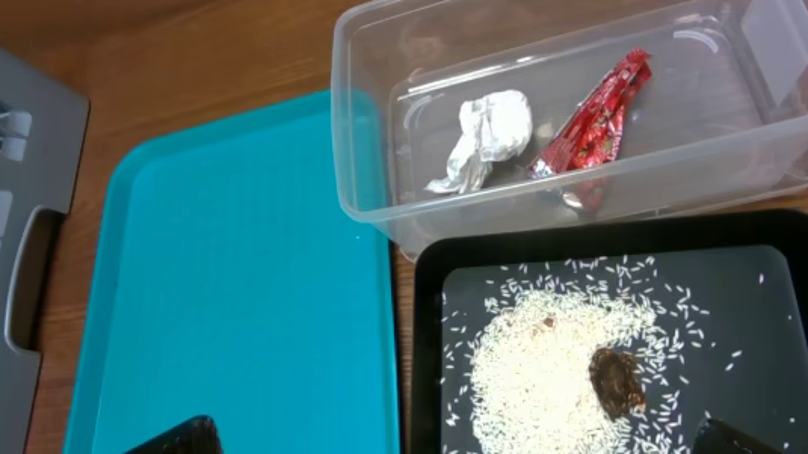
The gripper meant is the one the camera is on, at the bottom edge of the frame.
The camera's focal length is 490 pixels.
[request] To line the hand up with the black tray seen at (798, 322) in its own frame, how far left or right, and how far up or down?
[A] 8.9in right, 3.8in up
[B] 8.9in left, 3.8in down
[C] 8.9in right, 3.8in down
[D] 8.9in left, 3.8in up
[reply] C
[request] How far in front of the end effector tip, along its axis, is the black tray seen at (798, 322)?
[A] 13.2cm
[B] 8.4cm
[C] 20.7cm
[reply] C
